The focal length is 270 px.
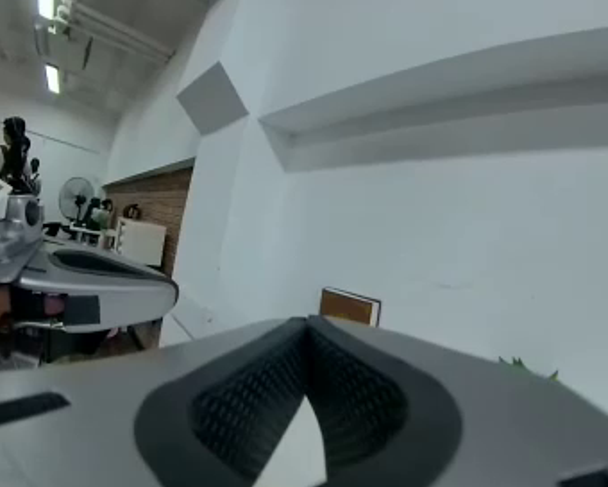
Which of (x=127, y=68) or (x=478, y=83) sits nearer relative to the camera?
(x=478, y=83)

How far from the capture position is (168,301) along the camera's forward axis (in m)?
0.181

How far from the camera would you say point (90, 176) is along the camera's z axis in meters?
4.380

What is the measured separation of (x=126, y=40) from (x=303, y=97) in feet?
10.101

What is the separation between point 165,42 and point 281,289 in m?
3.418

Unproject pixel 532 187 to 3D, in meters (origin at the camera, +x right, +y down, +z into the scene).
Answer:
(0.456, -0.091, 0.437)

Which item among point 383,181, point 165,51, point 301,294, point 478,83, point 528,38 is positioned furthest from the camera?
point 165,51

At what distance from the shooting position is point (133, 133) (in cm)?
292.1

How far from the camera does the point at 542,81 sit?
390 mm

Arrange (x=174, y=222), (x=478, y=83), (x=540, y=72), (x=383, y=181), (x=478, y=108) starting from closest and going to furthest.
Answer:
1. (x=540, y=72)
2. (x=478, y=83)
3. (x=478, y=108)
4. (x=383, y=181)
5. (x=174, y=222)

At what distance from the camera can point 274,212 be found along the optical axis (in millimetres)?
953

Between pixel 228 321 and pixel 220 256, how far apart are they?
21.4 centimetres

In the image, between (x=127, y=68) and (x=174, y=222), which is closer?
(x=174, y=222)

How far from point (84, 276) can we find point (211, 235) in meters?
0.779

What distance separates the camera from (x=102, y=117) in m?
4.240

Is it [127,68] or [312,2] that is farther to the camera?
[127,68]

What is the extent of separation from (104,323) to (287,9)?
3.904 ft

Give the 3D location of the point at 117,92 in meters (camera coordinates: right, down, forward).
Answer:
(-3.293, -2.462, 3.622)

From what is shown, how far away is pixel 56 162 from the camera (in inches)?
152.71

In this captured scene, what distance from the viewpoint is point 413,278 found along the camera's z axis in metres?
0.612

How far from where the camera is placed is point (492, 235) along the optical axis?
49.5cm

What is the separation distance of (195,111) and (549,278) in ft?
4.121

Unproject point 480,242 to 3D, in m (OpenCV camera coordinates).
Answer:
(0.366, 0.011, 0.513)
